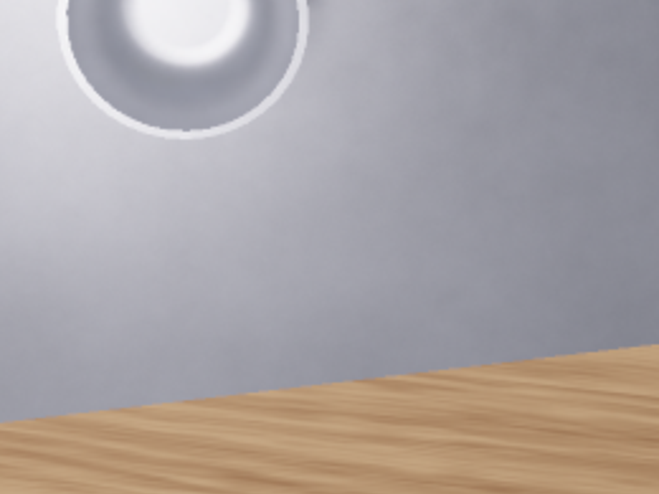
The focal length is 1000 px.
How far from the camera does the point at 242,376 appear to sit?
0.435 m

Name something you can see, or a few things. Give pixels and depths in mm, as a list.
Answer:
- bowl (183, 19): 344 mm

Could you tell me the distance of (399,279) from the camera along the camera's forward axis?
416 mm

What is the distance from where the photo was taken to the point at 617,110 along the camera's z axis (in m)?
0.385

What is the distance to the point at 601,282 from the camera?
426 mm

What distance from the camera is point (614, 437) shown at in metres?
0.472

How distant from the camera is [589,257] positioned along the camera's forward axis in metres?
0.419

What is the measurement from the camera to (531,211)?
1.328 ft
